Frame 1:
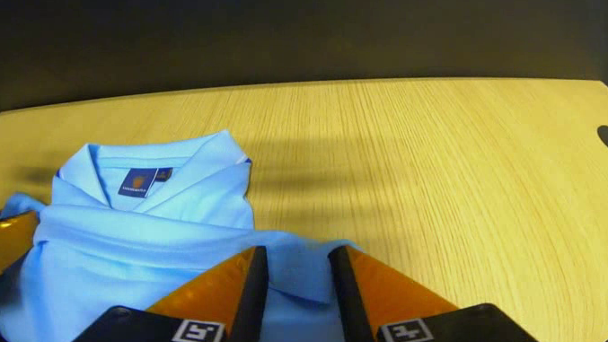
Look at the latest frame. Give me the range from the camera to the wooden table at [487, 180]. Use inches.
6.8 in

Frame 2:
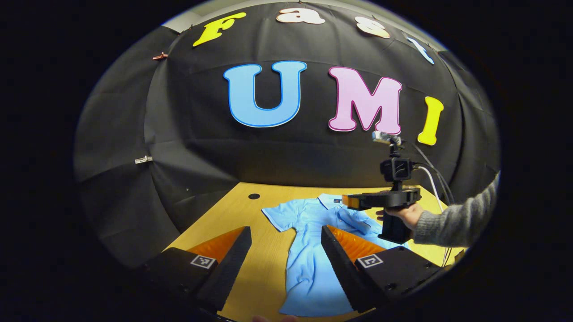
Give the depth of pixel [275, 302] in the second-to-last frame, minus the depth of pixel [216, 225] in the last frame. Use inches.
-10.1 in

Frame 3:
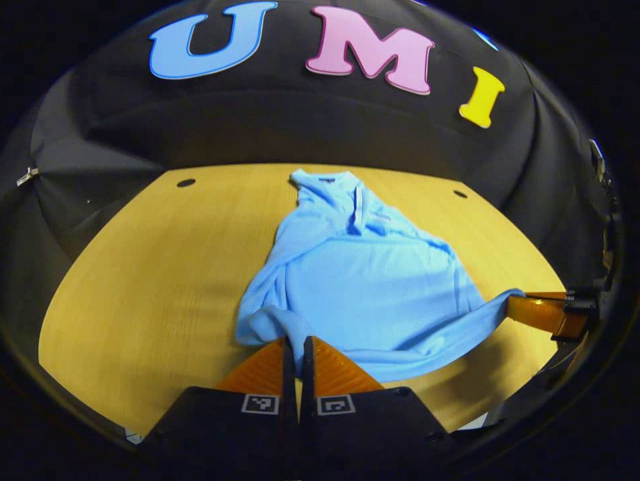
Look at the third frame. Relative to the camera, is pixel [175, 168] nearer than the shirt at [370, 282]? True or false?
False

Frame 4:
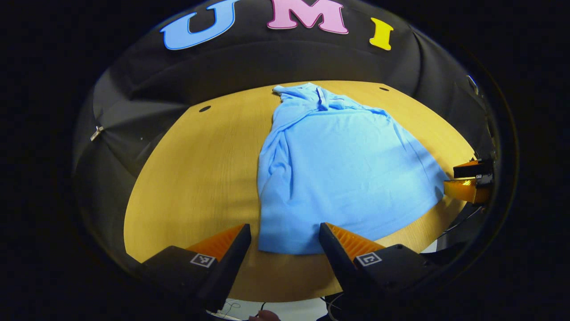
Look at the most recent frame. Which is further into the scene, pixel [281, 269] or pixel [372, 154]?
Pixel [372, 154]

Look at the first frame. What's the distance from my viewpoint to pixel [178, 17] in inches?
7.4 in

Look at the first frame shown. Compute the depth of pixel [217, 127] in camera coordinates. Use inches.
9.3 in

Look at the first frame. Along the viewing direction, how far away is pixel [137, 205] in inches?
7.2 in

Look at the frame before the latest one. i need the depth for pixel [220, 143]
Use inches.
19.0 in

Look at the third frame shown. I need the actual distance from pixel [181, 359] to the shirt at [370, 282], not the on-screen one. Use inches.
9.0 in

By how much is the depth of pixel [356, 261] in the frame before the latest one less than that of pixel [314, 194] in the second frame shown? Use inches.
14.2 in

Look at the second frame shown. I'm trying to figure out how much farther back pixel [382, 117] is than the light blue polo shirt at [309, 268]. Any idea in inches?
9.0 in

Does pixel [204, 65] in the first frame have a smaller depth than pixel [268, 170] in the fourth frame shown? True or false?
False

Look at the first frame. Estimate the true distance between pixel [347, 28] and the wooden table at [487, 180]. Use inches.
6.9 in

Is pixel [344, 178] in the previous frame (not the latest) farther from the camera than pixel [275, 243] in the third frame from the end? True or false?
True

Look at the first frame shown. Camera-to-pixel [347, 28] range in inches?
8.2 in

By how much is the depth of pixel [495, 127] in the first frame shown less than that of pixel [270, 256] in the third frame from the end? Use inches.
2.8 in

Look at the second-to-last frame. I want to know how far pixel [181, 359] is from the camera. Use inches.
5.5 in

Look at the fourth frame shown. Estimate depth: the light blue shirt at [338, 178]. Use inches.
7.0 in

